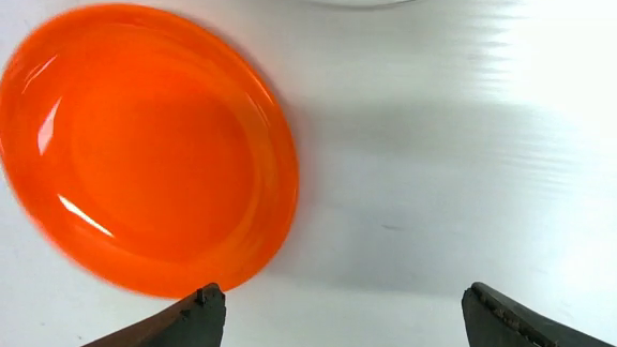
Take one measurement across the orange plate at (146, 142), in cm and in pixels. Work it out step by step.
Real size ≈ 16.2 cm
Edges: (32, 34), (263, 266)
Size in pixels = √((263 - 32)² + (266 - 34)²) = 327 px
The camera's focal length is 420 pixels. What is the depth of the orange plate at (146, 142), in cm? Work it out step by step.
Depth = focal length × real size / size in pixels = 420 × 16.2 / 327 = 20.8 cm
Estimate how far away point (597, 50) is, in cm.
16.8
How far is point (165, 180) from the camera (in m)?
0.231
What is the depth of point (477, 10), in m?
0.171
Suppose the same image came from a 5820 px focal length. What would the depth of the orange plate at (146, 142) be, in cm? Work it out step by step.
Depth = focal length × real size / size in pixels = 5820 × 16.2 / 327 = 288.3 cm
